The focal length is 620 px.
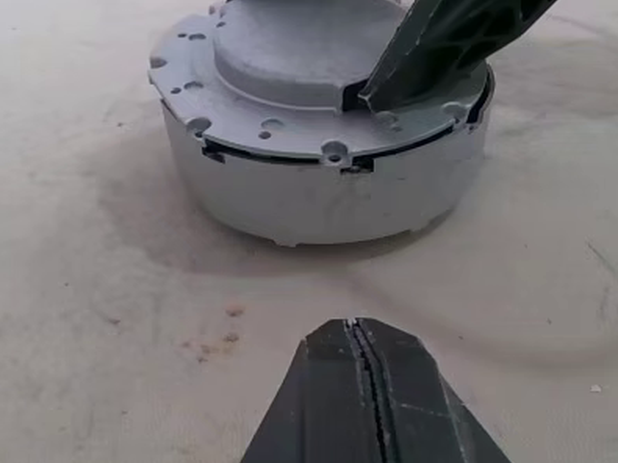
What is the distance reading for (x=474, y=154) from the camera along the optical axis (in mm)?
162

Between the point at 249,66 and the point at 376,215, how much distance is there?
0.05 m

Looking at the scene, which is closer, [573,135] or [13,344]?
[13,344]

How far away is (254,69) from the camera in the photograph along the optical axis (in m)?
0.15

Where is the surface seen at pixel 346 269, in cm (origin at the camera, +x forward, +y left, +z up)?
(15.7, -0.9, -1.0)

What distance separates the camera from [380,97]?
0.485 ft

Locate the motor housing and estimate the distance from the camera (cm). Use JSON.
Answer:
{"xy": [321, 175], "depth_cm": 14.1}

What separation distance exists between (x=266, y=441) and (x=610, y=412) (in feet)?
0.29

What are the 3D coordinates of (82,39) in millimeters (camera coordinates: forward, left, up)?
(248, 89, 75)

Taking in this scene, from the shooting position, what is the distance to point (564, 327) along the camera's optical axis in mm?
143

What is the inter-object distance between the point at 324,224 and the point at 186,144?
0.04 meters

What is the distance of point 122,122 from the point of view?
20.7cm

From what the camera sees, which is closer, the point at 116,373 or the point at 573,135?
the point at 116,373

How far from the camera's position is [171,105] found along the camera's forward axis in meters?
0.15

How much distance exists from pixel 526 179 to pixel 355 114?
0.06 metres

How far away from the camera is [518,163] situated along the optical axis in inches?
7.36

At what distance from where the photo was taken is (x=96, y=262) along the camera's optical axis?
16.6cm
